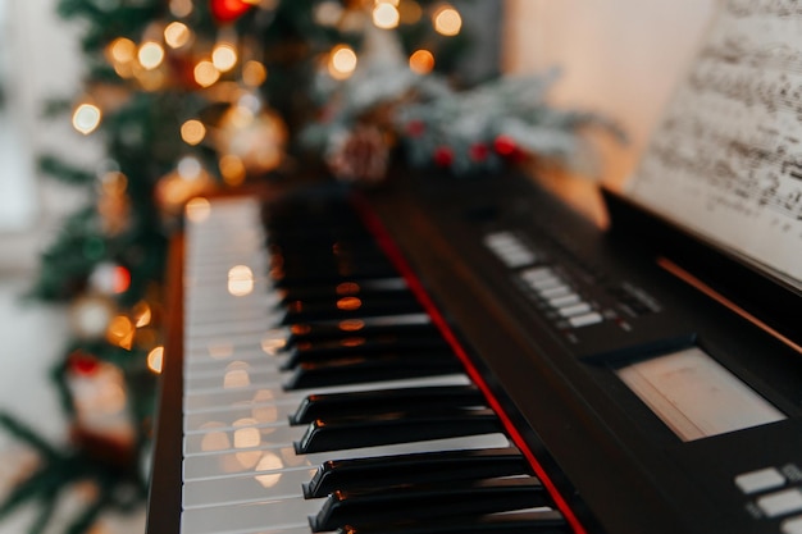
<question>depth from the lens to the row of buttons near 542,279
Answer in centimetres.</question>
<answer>Somewhere near 62.0 cm.</answer>
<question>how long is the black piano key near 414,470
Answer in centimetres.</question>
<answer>9.1 cm or so.</answer>
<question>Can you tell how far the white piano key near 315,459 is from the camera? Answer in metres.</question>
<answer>I'd say 0.505 m.</answer>
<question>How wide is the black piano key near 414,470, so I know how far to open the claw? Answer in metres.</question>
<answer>About 0.012 m across.</answer>
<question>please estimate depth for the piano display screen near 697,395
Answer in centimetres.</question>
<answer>Approximately 50.9 cm.</answer>
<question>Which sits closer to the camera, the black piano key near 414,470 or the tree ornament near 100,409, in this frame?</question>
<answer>the black piano key</answer>
